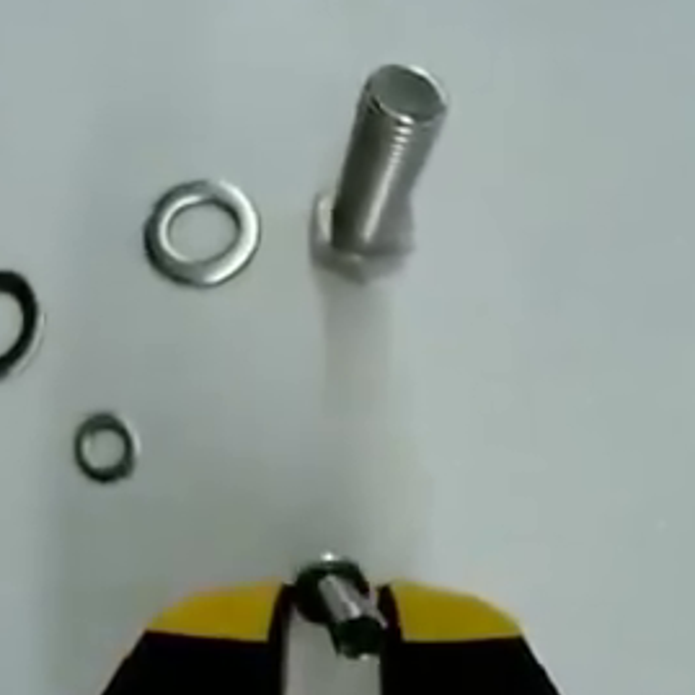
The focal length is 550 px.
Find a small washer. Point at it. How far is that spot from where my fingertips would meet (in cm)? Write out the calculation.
Where the fingertips would meet: at (331, 594), depth ≈ 12.5 cm
Small washer: at (213, 269), depth ≈ 16.1 cm
Ahead = object depth - fingertip depth = 16.1 - 12.5 = 3.6 cm
Right of the fingertips ≈ -3.4 cm
Down from the fingertips ≈ -8.4 cm
Total distance = sqrt(ahead^2 + right^2 + down^2) = sqrt(3.6^2 + (-3.4)^2 + (-8.4)^2) = 9.8 cm
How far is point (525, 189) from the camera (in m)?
0.181
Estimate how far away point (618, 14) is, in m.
0.229
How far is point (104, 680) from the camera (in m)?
0.124
